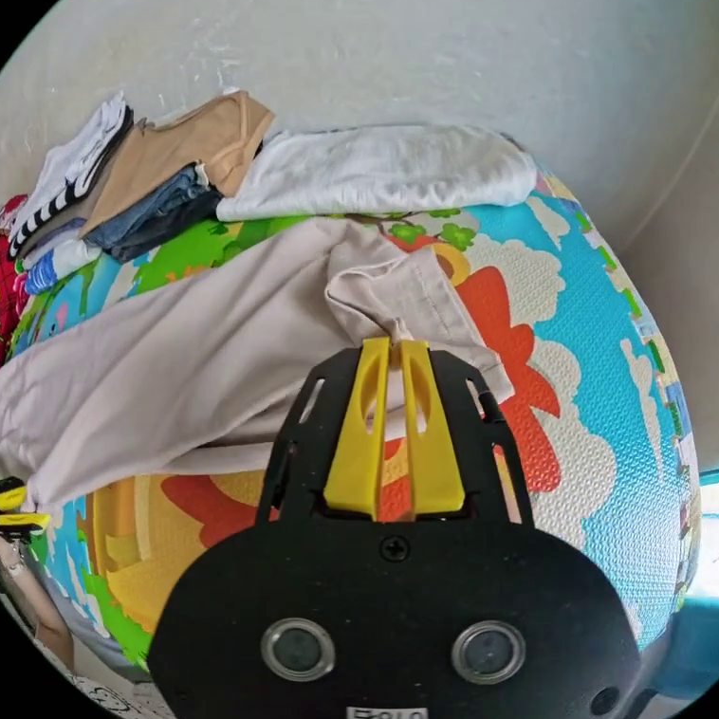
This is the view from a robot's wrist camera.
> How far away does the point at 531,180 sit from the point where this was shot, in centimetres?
around 32.7 cm
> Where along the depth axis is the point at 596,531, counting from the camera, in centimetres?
around 18.5 cm
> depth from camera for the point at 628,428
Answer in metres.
around 0.221 m
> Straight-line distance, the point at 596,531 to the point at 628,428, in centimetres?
around 13.8 cm
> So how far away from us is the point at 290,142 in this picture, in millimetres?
around 522 mm
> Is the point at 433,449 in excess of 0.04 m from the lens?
yep
